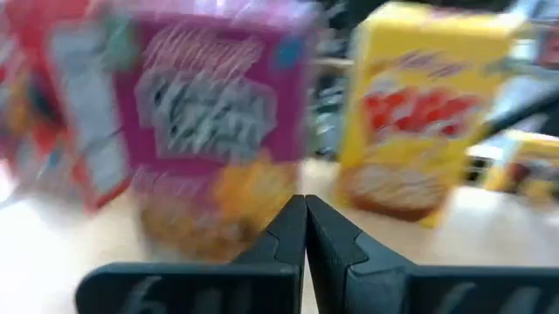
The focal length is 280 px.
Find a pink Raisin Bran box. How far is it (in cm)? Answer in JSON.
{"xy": [212, 86], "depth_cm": 9.5}
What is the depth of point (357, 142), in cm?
17.1
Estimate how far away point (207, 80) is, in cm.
9.4
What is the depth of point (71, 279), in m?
0.14
